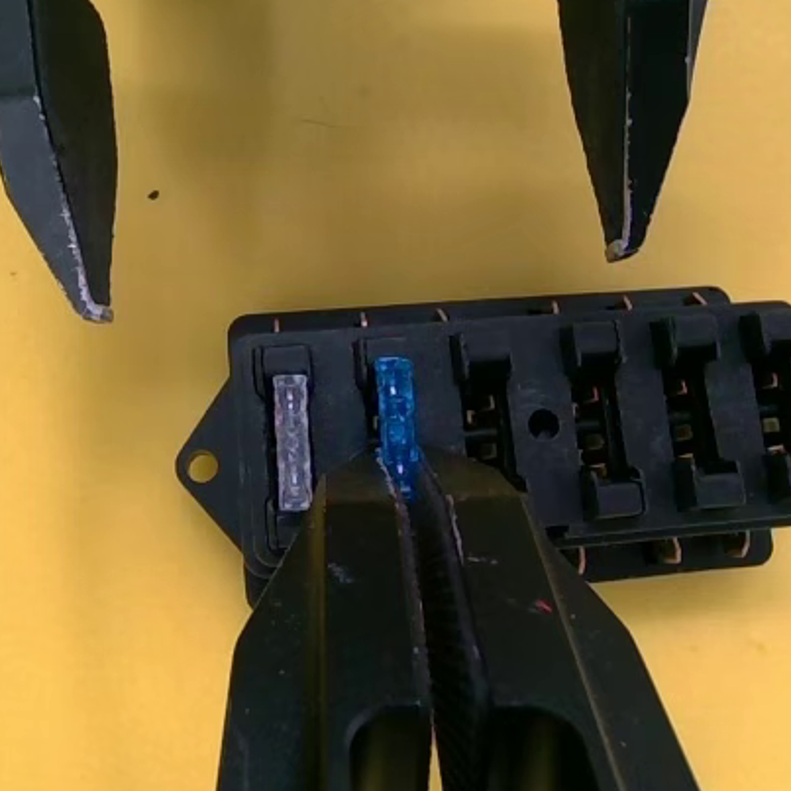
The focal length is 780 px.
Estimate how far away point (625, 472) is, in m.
0.118
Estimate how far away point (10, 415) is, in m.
0.135
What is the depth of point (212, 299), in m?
0.142
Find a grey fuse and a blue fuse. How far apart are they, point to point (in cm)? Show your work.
Grey fuse: at (293, 440), depth ~ 10.9 cm
Blue fuse: at (391, 395), depth ~ 10.5 cm
Gap in the image plane ~ 1.5 cm
Depth gap = 10.9 - 10.5 = 0.4 cm
Total distance = sqrt(gap in the image plane**2 + depth gap**2) = sqrt(1.5**2 + 0.4**2) = 1.6 cm
